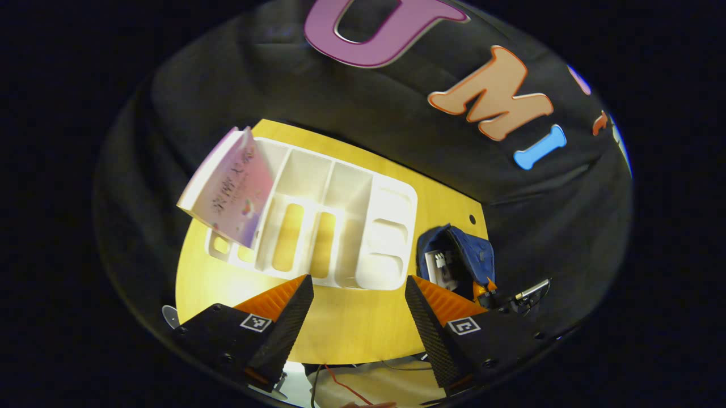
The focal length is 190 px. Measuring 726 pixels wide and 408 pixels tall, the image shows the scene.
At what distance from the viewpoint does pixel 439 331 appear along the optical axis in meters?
0.064

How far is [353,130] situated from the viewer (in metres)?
0.505

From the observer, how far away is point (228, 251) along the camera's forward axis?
12.44 inches

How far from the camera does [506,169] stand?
50.4 centimetres

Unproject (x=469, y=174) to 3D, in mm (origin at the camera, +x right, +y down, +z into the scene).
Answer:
(416, -145, 616)

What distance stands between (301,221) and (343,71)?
1.351ft

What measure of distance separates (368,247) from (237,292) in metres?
0.318

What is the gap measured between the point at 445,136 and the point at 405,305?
1.849ft

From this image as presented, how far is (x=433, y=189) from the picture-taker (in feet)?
2.327

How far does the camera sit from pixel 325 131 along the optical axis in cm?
53.5

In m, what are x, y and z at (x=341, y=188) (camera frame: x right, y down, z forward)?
(-0.045, -0.043, 0.373)

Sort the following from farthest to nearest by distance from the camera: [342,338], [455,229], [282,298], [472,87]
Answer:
[455,229] > [342,338] > [472,87] > [282,298]

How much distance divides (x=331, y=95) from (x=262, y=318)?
0.475 metres

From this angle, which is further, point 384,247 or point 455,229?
point 455,229

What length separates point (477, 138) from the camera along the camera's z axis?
0.421 metres

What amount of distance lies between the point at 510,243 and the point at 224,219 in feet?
3.714

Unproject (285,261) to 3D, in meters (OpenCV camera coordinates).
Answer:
(-0.180, 0.142, 0.374)

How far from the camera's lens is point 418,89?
301 millimetres

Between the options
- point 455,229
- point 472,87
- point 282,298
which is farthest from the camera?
point 455,229

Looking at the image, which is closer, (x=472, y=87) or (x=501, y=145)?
(x=472, y=87)

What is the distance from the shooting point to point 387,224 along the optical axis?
33.6 centimetres

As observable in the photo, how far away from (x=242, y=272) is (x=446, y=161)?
71.3cm
